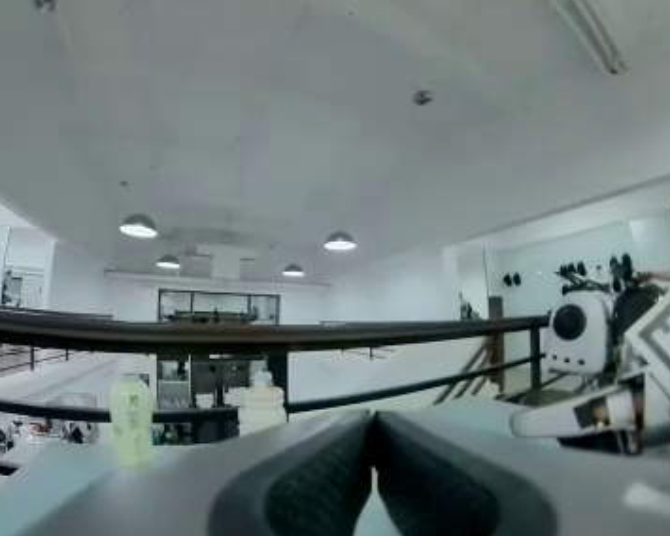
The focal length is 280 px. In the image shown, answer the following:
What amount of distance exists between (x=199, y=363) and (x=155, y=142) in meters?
6.14

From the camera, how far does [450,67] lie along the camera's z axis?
8.392ft

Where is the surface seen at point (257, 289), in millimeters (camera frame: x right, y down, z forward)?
(-1852, 516, 6728)

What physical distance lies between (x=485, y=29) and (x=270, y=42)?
6.963ft

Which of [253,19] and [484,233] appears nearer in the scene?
[253,19]

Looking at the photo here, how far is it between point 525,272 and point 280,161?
191.89 inches

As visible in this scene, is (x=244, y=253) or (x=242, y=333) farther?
(x=244, y=253)

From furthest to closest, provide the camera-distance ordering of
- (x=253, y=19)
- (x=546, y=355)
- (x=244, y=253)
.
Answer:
(x=244, y=253)
(x=253, y=19)
(x=546, y=355)

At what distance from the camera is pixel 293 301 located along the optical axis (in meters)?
6.66

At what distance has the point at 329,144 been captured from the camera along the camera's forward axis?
4035 millimetres

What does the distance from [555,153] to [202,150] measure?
4.79m

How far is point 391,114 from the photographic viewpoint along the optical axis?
3379mm

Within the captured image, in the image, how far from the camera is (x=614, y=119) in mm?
1965

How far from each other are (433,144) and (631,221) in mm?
3460

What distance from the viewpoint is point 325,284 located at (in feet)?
22.77

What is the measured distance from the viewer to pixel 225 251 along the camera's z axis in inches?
253.79

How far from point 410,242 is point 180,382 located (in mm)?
7142

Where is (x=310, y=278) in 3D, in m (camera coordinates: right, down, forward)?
(-0.589, 0.248, 6.796)

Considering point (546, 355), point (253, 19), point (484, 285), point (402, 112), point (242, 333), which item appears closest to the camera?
point (242, 333)

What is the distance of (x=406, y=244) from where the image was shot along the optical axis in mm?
4765

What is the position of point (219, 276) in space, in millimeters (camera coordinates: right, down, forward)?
(-2658, 193, 6402)

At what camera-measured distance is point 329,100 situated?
3219 mm

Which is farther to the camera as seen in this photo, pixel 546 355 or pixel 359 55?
pixel 359 55
